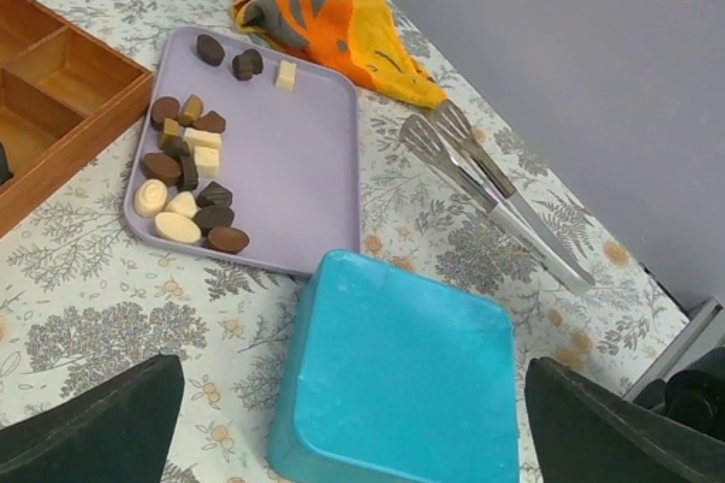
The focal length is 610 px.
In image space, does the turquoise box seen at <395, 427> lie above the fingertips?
No.
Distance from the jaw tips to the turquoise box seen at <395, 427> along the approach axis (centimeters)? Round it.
Still 13 cm.
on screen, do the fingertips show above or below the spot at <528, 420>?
The fingertips appear above the spot at <528, 420> in the 2D image.
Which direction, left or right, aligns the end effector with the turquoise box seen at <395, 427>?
right
